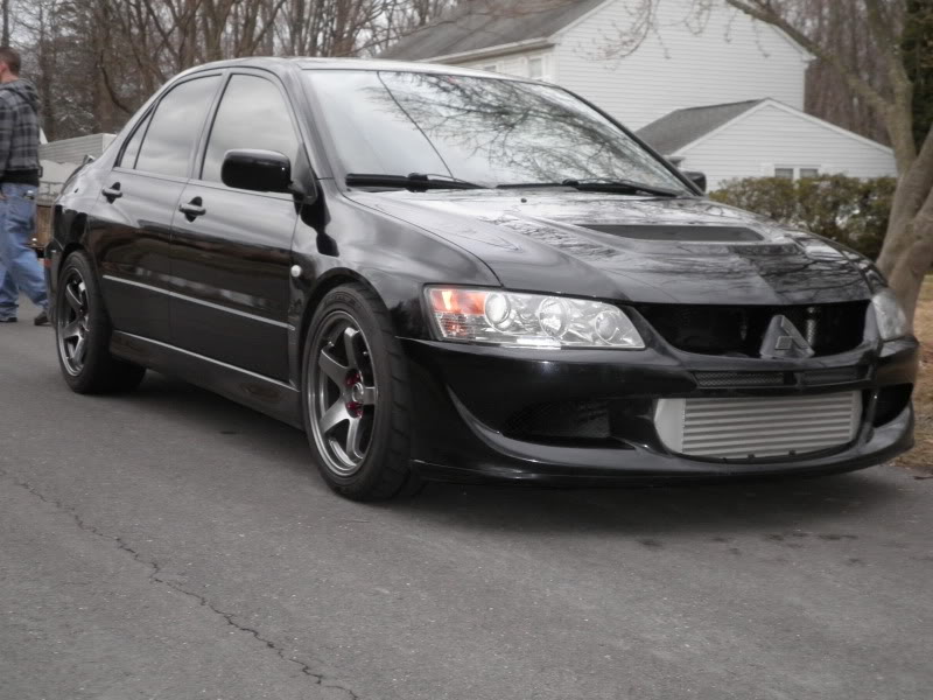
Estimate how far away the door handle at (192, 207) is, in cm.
499.1
